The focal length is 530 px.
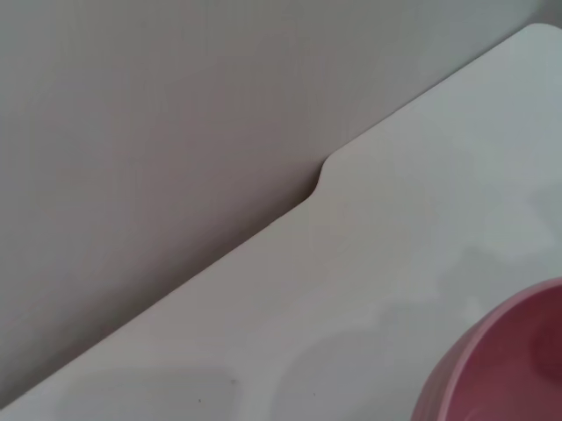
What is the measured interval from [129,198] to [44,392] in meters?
0.132

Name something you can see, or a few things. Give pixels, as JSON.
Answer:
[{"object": "bowl", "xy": [509, 365]}]

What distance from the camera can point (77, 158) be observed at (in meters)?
0.281

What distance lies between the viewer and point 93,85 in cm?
26.0

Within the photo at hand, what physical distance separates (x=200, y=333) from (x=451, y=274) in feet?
0.625

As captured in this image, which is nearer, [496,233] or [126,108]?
[126,108]

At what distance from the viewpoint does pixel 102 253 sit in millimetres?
343

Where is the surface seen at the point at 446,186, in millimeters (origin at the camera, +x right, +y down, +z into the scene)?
(148, -23, 463)

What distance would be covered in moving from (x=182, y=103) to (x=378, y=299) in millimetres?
195

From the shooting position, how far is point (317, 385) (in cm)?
34.3

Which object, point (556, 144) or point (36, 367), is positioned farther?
point (556, 144)

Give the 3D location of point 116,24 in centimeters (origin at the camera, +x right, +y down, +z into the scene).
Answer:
(-7.3, -8.7, 24.8)

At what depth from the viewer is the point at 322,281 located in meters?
0.395

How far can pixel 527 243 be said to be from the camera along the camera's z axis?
0.426 meters

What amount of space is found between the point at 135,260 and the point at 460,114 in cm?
34.4

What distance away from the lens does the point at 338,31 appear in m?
0.376

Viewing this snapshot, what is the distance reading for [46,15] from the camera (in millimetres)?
223
